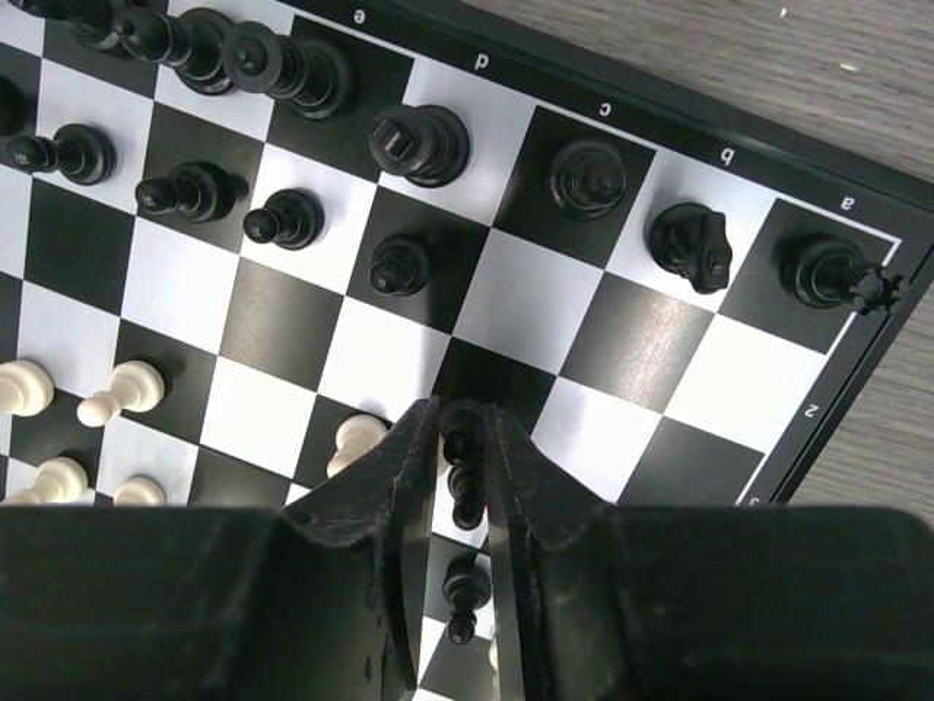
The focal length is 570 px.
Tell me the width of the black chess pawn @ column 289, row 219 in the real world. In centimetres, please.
1.5 cm.
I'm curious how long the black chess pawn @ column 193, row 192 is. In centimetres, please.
2.5 cm.
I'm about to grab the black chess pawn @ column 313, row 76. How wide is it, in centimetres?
1.3 cm.
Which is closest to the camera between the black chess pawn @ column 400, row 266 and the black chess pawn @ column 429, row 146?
The black chess pawn @ column 429, row 146.
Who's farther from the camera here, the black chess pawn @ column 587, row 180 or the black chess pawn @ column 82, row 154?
The black chess pawn @ column 82, row 154.
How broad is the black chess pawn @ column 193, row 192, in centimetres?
1.4 cm.
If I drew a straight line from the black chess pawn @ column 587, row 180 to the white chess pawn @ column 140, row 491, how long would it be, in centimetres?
16.6 cm.
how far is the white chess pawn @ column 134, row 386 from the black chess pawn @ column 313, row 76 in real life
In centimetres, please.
10.3 cm.
